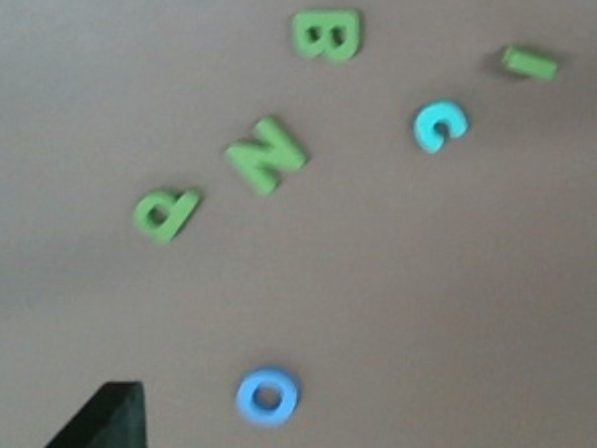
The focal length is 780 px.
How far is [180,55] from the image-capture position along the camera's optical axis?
1.361 feet

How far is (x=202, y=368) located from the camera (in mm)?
477

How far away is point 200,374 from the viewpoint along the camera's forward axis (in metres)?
0.479

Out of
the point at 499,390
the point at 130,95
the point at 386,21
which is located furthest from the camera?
the point at 499,390

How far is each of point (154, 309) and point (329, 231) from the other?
4.36 inches

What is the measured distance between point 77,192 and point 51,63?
71mm

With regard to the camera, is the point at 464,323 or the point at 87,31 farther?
the point at 464,323

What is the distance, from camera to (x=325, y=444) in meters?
0.485

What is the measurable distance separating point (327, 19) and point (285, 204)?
10.5cm

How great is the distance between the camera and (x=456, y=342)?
1.481 feet

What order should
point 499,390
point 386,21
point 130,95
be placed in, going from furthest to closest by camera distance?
point 499,390 > point 130,95 > point 386,21

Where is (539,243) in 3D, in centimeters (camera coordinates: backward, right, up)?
(-42.4, 13.4, -1.1)

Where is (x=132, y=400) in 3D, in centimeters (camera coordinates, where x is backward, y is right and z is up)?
(-15.9, -3.1, -3.3)

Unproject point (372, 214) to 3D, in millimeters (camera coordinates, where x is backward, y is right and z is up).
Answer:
(-432, 41, 5)

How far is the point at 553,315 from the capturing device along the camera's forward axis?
0.438m

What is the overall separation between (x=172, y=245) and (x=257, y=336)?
0.071 m

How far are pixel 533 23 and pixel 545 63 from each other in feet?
0.072

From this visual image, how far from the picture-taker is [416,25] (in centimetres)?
39.2

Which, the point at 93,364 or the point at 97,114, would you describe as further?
the point at 93,364

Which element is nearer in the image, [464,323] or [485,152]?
[485,152]

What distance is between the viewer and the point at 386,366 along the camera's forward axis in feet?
1.516

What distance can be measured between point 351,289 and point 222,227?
0.261 feet

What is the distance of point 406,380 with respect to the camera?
1.522 ft
